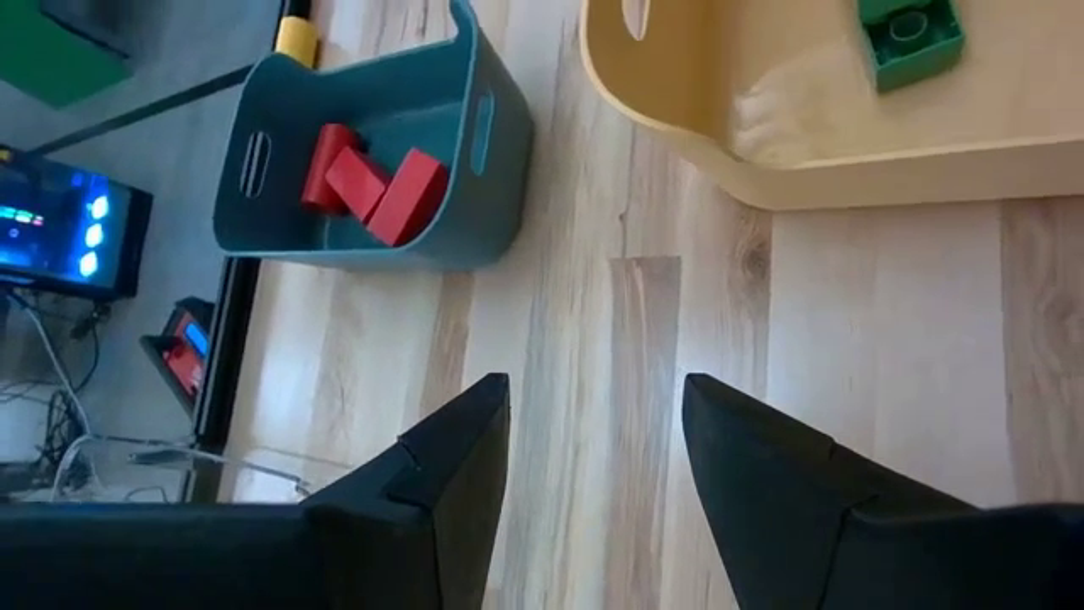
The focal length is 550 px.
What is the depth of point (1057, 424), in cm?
20.1
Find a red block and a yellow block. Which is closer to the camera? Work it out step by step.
Red block: at (356, 177), depth ≈ 37.0 cm
Yellow block: at (298, 39), depth ≈ 45.8 cm
Depths: 37.0 < 45.8
Closer to the camera: red block
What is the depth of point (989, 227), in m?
0.222
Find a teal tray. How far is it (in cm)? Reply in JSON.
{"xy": [431, 99], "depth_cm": 37.9}
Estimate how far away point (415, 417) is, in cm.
34.8
